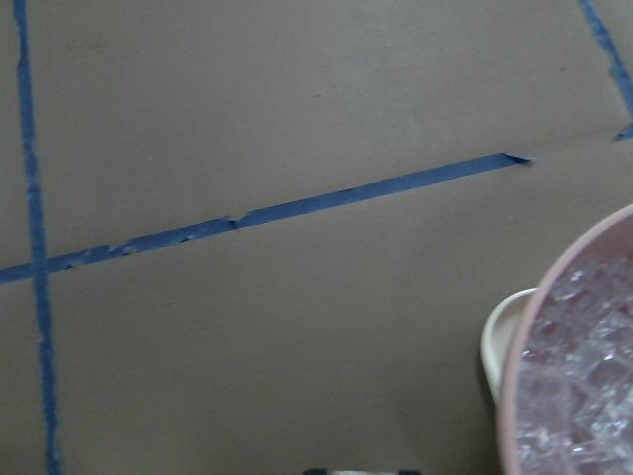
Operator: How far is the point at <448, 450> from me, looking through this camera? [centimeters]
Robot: ~27.2 centimetres
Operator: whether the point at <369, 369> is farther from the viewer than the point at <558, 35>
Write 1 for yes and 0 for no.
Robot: 0
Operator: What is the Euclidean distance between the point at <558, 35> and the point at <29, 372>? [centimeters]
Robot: ~41.2 centimetres
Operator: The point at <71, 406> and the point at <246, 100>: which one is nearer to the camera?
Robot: the point at <71, 406>
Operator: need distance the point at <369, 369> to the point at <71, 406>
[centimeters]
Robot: ~17.9 centimetres
